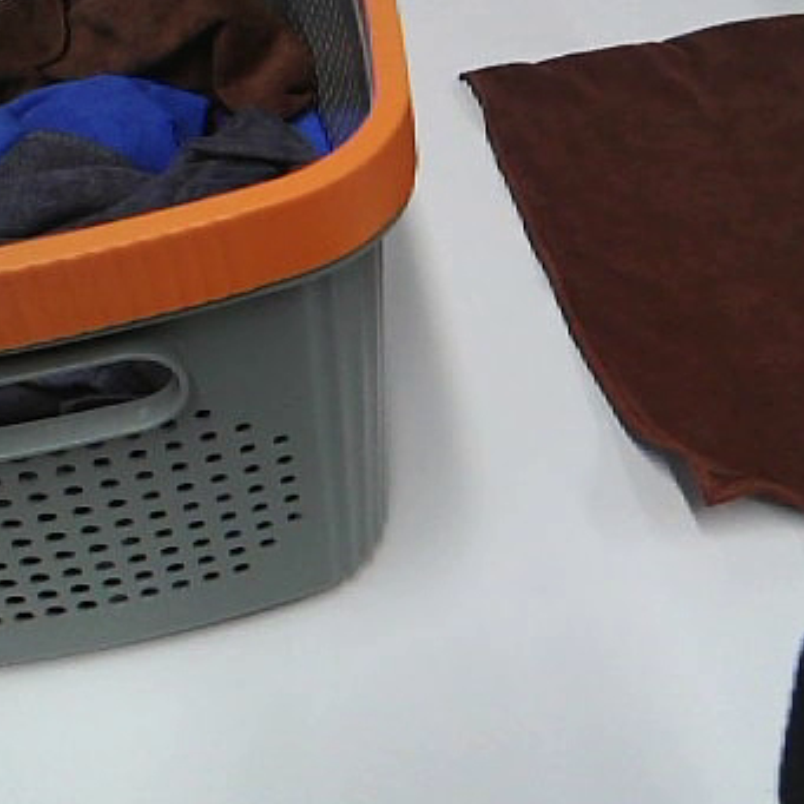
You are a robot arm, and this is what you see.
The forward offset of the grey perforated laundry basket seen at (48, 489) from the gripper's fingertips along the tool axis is 20 cm.
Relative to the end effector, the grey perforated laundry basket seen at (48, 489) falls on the left.
